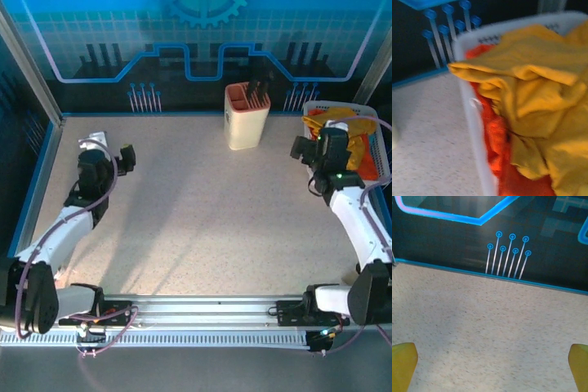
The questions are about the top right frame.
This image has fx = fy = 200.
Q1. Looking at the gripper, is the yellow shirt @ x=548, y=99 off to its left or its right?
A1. right

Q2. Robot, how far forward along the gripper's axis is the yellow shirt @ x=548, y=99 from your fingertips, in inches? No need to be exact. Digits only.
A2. 6

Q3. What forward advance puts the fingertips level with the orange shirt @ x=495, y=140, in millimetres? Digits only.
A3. 126

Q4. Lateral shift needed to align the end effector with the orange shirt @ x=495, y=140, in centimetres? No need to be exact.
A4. right 2

